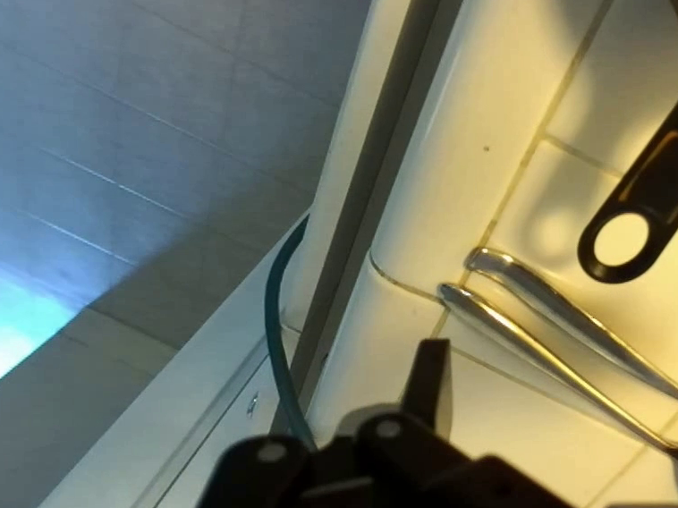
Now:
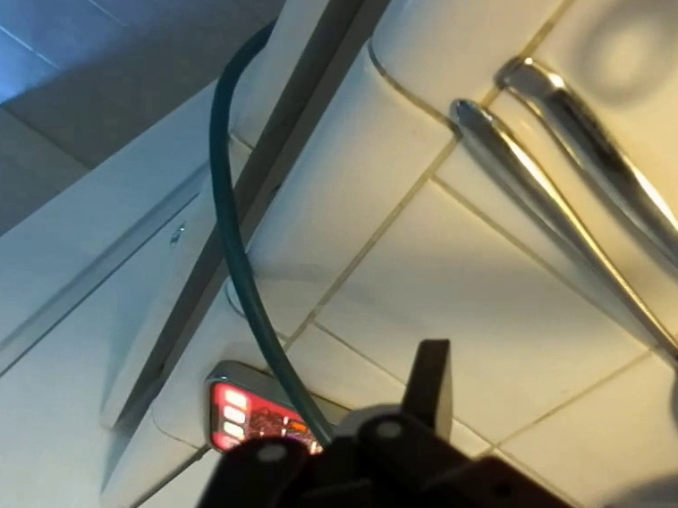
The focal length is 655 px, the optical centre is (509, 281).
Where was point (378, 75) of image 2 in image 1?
[380, 276]
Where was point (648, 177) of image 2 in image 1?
[595, 316]
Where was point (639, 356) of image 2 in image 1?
[638, 452]
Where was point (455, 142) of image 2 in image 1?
[446, 314]
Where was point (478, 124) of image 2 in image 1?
[459, 299]
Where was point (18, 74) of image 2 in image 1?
[101, 276]
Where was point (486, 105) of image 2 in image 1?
[462, 284]
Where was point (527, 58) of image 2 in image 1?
[483, 248]
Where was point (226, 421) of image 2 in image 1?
out of view
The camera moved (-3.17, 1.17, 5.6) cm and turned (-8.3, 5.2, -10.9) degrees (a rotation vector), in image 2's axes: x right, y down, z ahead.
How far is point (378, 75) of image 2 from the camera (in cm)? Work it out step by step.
In image 1: (380, 276)
Lens distortion: small
Corrected for the turn = (380, 276) rotated by (8.3, -5.2, 10.9) degrees = (327, 148)
Shift in y = 148 - 75 = 73 px
Pixels from centre = 148 - 281 = -133 px
Depth = (focal length * move down - pixels from centre * move ahead) / shift = (655 * 1.17 - (-133) * 5.6) / 73 = (766.35 - (-744.8)) / 73 = 1511.15 / 73 = 20.7 cm
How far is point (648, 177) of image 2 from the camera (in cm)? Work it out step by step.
In image 1: (595, 316)
Lens distortion: small
Corrected for the turn = (595, 316) rotated by (8.3, -5.2, 10.9) degrees = (536, 231)
Shift in x = 536 - 648 = -112 px
Pixels from centre = 536 - 509 = 27 px
Depth = (focal length * move right - pixels from centre * move ahead) / shift = (655 * (-3.17) - 27 * 5.6) / (-112) = (-2076.35 - 151.2) / (-112) = -2227.55 / (-112) = 19.9 cm
